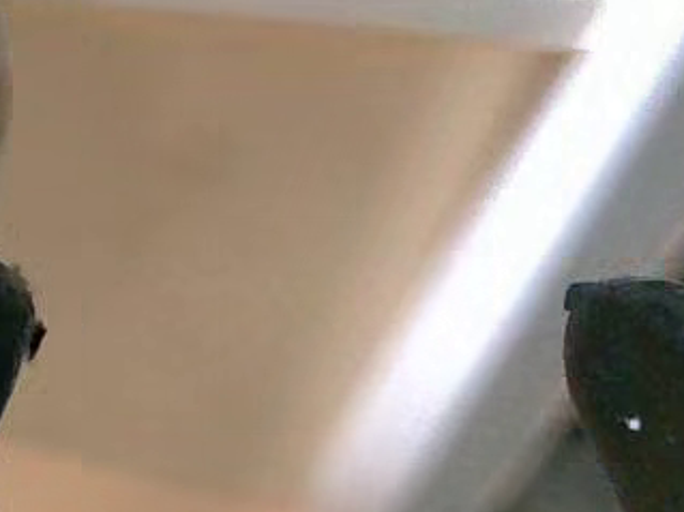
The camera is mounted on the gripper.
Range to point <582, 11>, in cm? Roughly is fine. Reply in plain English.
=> 55 centimeters from the camera.
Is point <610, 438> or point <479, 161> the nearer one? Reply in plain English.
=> I'd say point <610, 438>.
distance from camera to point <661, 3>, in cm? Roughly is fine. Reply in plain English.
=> That's 55 centimeters.
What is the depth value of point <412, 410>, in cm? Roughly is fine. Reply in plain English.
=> Point <412, 410> sits about 76 centimeters away.
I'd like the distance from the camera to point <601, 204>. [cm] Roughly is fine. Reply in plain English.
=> Somewhere near 61 centimeters.
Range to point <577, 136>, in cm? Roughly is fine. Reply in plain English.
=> It's about 60 centimeters away.
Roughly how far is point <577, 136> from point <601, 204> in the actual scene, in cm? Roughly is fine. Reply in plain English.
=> It comes to 5 centimeters.
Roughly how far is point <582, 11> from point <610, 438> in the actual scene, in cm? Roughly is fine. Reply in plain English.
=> It's about 50 centimeters.
